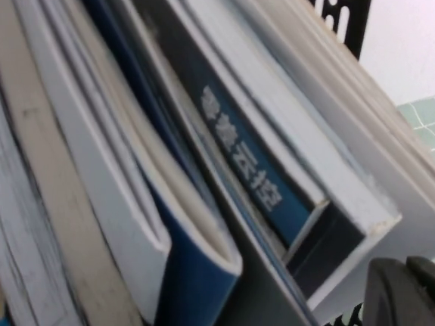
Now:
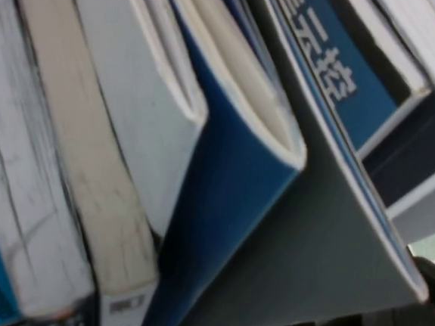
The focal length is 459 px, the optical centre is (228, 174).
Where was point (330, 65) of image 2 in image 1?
[262, 181]
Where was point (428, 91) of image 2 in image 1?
[327, 202]
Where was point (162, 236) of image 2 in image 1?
[151, 323]
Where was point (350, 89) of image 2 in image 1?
[278, 198]
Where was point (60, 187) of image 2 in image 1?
[67, 294]
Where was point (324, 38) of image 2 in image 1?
[255, 163]
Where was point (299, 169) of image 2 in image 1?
[238, 274]
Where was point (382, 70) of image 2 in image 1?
[295, 188]
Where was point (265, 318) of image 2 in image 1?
out of view
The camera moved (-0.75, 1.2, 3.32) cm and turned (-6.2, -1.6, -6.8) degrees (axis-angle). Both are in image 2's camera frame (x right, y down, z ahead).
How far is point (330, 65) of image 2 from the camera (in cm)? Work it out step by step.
Same point in image 1: (262, 181)
Lens distortion: small
Without the rotation = (262, 181) rotated by (6.2, 1.6, 6.8) degrees = (277, 136)
Shift in y = 136 − 65 = 71 px
Pixels from centre = 136 − 174 = -38 px
Depth = (focal length × move down − pixels from centre × move ahead) / shift = (459 × 1.2 − (-38) × 3.32) / 71 = (550.8 − (-126.16)) / 71 = 676.96 / 71 = 9.5 cm
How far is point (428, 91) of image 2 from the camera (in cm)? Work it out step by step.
Same point in image 1: (327, 202)
Lens distortion: small
Without the rotation = (327, 202) rotated by (6.2, 1.6, 6.8) degrees = (339, 165)
Shift in x = 339 − 428 = -89 px
Pixels from centre = 339 − 228 = 111 px
Depth = (focal length × move right − pixels from centre × move ahead) / shift = (459 × (-0.75) − 111 × 3.32) / (-89) = (-344.25 − 368.52) / (-89) = -712.77 / (-89) = 8.0 cm
